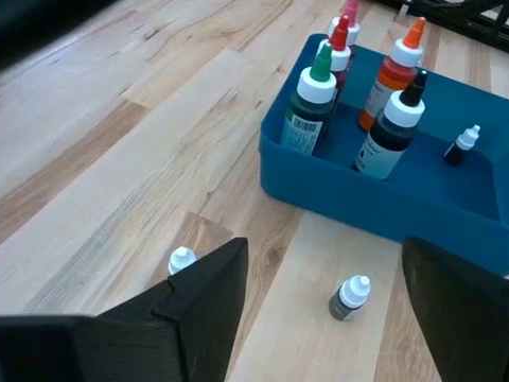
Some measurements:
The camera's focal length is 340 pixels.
- Swiping on a touchscreen showing this image from the white cap seen at column 354, row 291 straight over to the white-topped bottle seen at column 182, row 255, would the swipe go left or right? Return JSON.
- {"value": "left"}
- If the white cap seen at column 354, row 291 had been mistakenly moved to exactly where the white-topped bottle seen at column 182, row 255 is, which way would it need to go back in the image, left or right? Return JSON.
- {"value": "right"}
- Trimming the picture strip by strip from its bottom, does the dark bottle seen at column 392, row 133 survive longer than the white cap seen at column 354, row 291? Return JSON.
- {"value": "yes"}
- Suppose the picture is drawn on a screen starting at its bottom row. Which shows up first, the dark bottle seen at column 392, row 133 or the white-topped bottle seen at column 182, row 255? Return JSON.
- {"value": "the white-topped bottle"}
